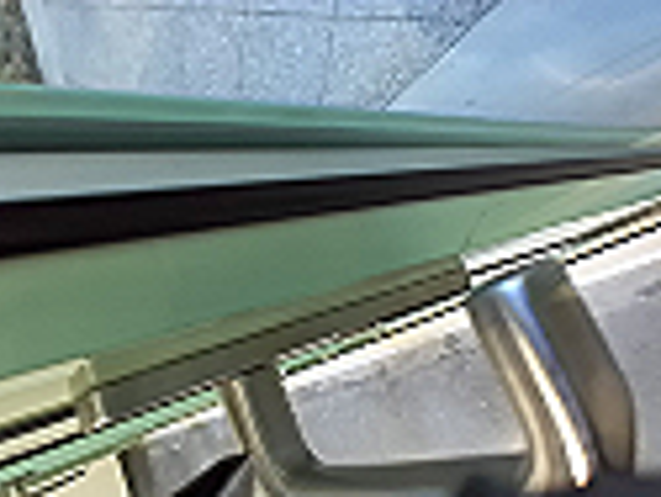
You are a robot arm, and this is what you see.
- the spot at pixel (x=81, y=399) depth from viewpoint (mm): 163
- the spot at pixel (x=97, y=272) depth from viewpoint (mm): 115
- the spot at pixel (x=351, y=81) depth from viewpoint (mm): 1175
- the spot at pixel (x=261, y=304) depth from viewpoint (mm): 174
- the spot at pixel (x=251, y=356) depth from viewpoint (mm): 183
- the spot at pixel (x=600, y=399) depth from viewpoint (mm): 118
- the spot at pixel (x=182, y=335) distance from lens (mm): 159
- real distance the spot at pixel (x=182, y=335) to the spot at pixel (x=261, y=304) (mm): 29
